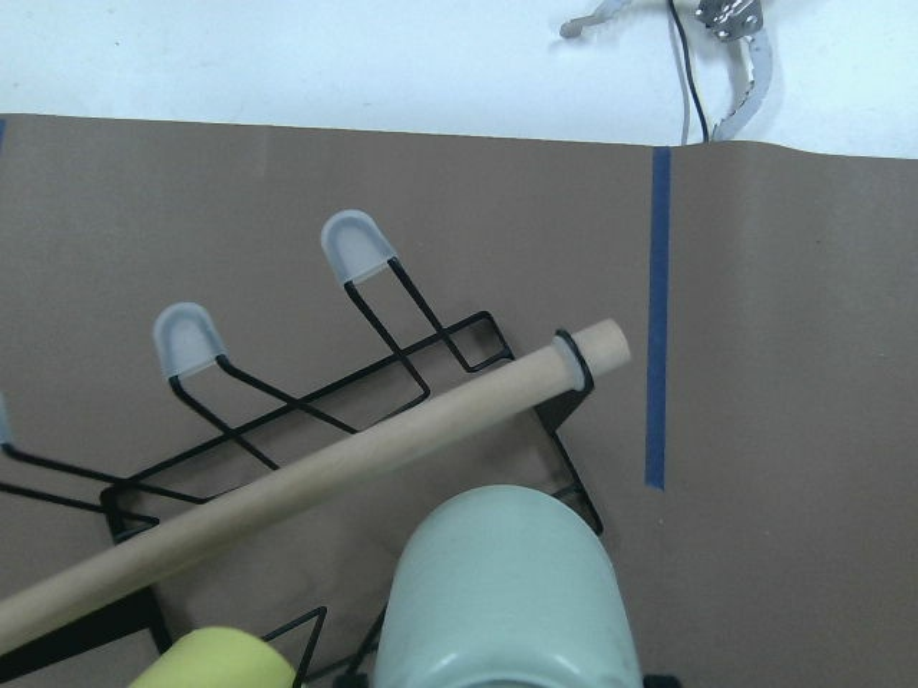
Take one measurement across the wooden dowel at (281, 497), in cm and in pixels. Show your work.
Actual size ~ 1.2 cm
Edges: (271, 475), (290, 515)
Apparent size = sqrt((290 - 271)**2 + (515 - 475)**2) = 44 px
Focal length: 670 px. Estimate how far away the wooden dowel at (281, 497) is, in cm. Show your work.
Distance from the camera = focal length * actual size / apparent size = 670 * 1.2 / 44 = 18.3 cm
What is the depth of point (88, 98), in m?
0.439
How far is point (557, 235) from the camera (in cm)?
38.1
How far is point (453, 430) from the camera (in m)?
0.182
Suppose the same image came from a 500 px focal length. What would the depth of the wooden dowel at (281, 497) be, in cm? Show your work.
Distance from the camera = focal length * actual size / apparent size = 500 * 1.2 / 44 = 13.6 cm
